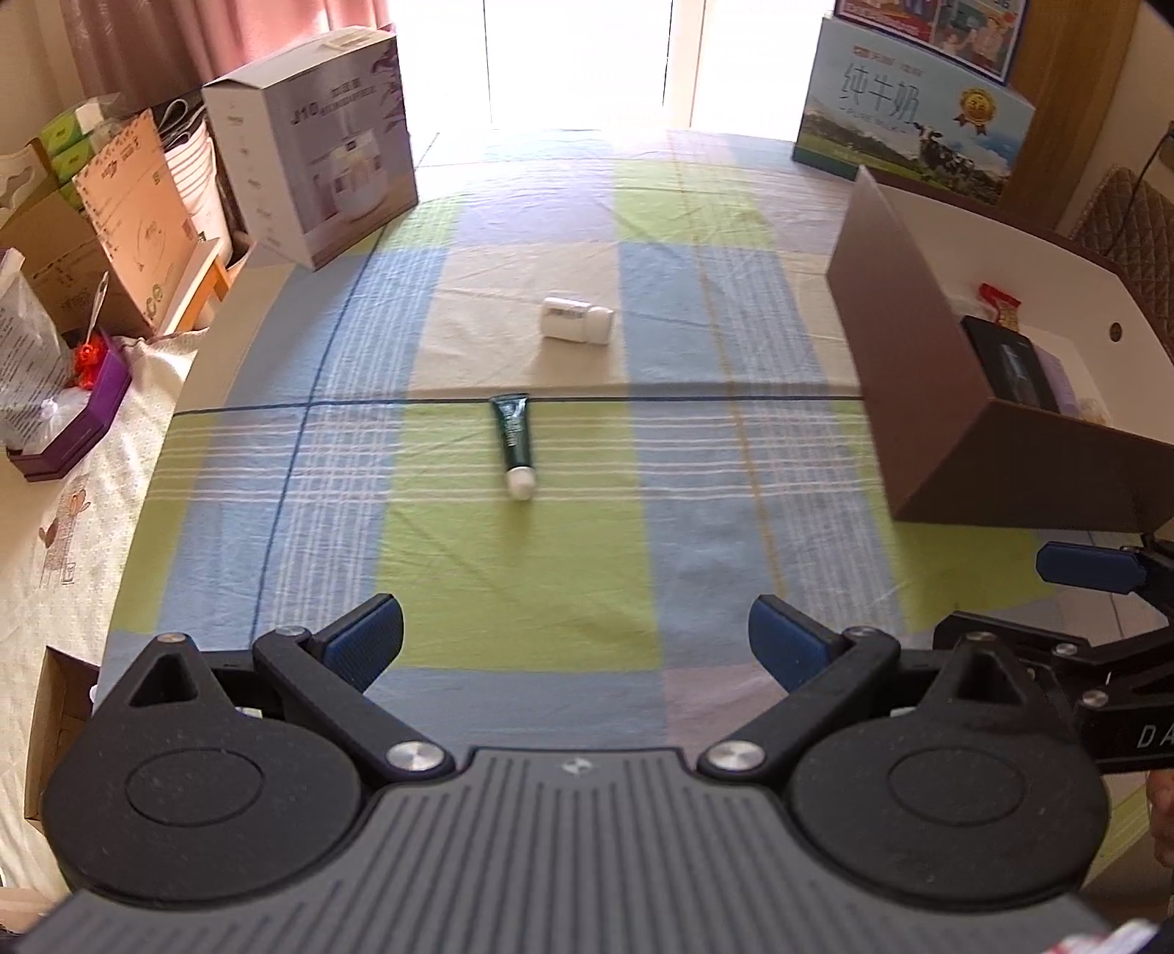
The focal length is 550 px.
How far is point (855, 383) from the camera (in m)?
0.36
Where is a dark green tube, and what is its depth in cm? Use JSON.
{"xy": [516, 441], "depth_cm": 31.9}
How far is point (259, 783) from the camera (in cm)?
4.9
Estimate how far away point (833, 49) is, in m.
0.42
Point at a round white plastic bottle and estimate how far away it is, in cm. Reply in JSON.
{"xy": [577, 321], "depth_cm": 35.0}
